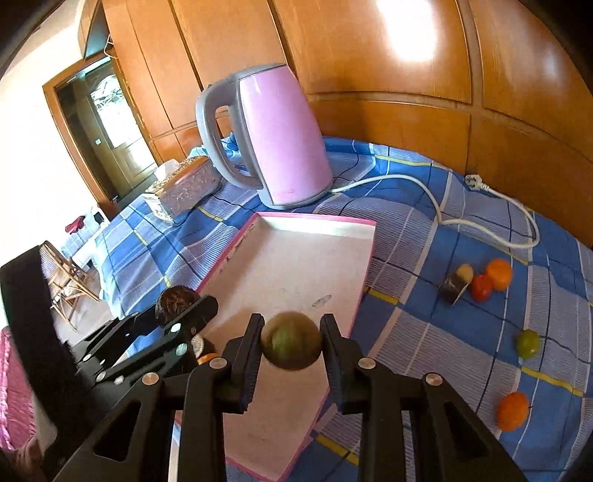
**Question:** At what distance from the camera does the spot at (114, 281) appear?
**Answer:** I'd say 38.9 centimeters.

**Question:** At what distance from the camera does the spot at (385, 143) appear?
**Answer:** I'd say 40.4 centimeters.

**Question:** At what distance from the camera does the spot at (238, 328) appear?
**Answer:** I'd say 24.8 centimeters.

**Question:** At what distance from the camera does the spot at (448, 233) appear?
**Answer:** I'd say 25.2 centimeters.

